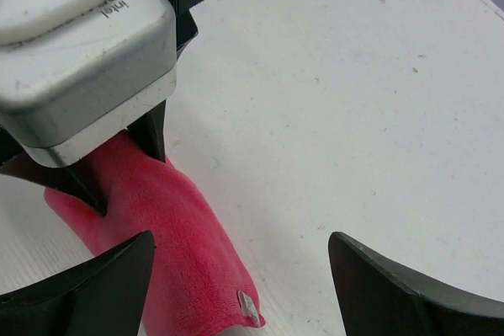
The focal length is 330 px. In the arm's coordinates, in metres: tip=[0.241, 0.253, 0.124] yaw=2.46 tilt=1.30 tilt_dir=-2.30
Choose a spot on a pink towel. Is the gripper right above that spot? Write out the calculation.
Pink towel: at (202, 292)
Going straight down, the gripper lands at: (228, 264)
Offset right in the image ≈ -0.014 m
Offset up in the image ≈ -0.018 m
Image right, in the arm's axes = (cos(yaw), sin(yaw)) = (cos(2.46), sin(2.46)) = (-0.777, 0.630)
Image up, in the arm's axes = (-sin(yaw), cos(yaw)) = (-0.630, -0.777)
Move = offset right × image right + offset up × image up = -0.014 × (-0.777, 0.630) + (-0.018) × (-0.630, -0.777) = (0.022, 0.005) m
Target = tip + move = (0.241, 0.253) + (0.022, 0.005) = (0.263, 0.258) m
Length of the move = √(0.022² + 0.005²) = 0.023 m
Lined up (within 0.02 m)? 0.023 ≥ 0.02, so no
